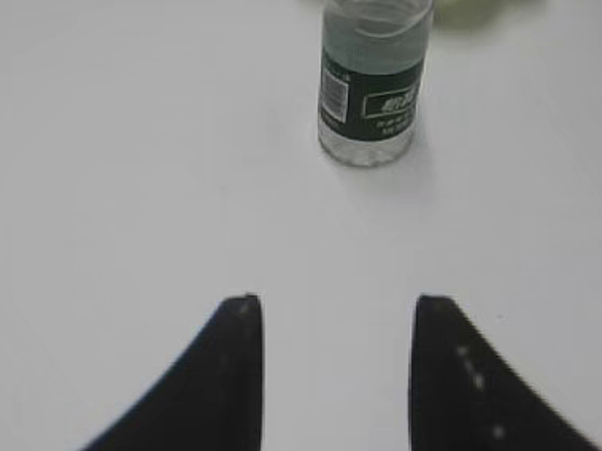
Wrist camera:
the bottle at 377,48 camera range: 39.3 centimetres
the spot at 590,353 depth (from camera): 39.4 centimetres
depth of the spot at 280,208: 44.5 centimetres
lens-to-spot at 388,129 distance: 44.1 centimetres
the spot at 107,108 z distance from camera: 49.2 centimetres
